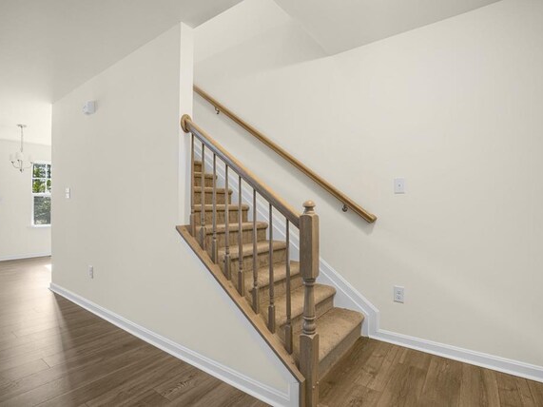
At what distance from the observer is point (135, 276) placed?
8.10ft

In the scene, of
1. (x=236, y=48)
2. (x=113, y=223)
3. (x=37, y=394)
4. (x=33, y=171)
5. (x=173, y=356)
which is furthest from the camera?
(x=33, y=171)

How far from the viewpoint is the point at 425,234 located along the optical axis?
2146mm

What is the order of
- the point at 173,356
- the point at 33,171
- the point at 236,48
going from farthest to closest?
the point at 33,171
the point at 236,48
the point at 173,356

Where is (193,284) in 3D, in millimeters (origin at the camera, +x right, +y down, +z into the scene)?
(-521, 543, 2025)

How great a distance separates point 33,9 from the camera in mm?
2053

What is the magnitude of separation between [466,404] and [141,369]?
6.27 ft

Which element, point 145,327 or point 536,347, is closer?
point 536,347

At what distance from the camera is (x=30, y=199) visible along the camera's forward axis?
608cm

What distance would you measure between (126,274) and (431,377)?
2.36 metres

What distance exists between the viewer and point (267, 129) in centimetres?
294

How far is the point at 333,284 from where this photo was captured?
8.23ft

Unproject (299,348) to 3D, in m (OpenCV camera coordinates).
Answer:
(0.15, 0.80, 1.67)

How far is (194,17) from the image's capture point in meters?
2.11

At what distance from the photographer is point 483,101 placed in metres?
1.95

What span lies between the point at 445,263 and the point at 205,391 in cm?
175

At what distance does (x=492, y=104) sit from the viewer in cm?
193

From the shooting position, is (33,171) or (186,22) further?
(33,171)

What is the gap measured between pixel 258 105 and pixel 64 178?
2.38 metres

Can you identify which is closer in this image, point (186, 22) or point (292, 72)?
point (186, 22)

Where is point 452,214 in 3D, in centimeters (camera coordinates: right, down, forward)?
(124, 8, 206)

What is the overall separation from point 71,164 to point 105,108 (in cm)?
93

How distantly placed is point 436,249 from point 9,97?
475cm
